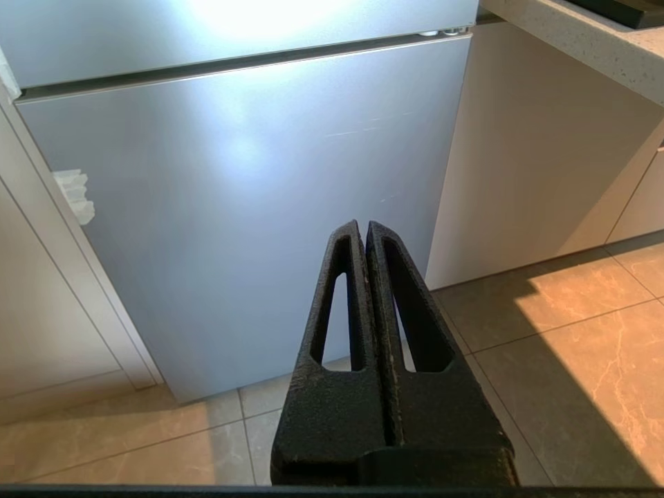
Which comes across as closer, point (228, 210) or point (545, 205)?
point (228, 210)

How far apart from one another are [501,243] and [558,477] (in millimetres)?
541

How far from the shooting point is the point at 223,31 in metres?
0.551

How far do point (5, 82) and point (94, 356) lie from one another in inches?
26.19

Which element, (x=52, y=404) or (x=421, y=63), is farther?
(x=52, y=404)

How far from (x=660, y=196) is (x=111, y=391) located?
1.524 meters

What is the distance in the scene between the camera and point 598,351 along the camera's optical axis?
3.926 ft

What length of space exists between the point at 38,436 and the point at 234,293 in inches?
25.18

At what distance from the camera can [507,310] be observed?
128.7 centimetres

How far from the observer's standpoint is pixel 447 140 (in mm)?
779

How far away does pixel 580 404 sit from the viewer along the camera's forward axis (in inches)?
43.16

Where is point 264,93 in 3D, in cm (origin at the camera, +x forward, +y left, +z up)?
(62.0, 9.4, 21.5)

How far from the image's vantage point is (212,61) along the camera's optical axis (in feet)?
1.923

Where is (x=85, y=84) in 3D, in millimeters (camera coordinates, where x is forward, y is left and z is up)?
(553, 308, 206)

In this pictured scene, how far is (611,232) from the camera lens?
1.275 meters

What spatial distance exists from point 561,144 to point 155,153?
0.815m

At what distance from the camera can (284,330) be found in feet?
3.297

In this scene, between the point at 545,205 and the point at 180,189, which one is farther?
the point at 545,205

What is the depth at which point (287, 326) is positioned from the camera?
1000 mm

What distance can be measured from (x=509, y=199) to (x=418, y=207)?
29.4cm

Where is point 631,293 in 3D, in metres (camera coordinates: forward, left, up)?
(1.325, -0.880, -0.131)
